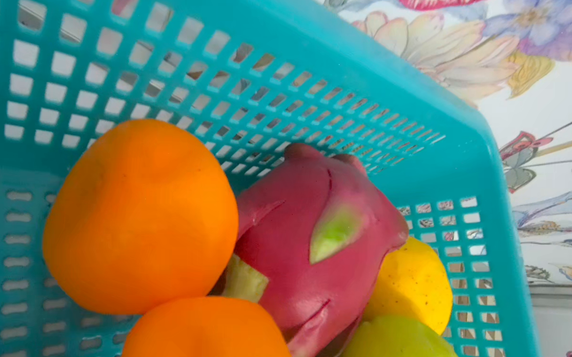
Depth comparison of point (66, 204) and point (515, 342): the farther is point (515, 342).
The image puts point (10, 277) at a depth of 10.8 cm.
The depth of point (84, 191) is 8.6 cm.
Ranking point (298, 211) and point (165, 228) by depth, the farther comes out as point (298, 211).
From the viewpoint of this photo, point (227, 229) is 10.9 cm away.
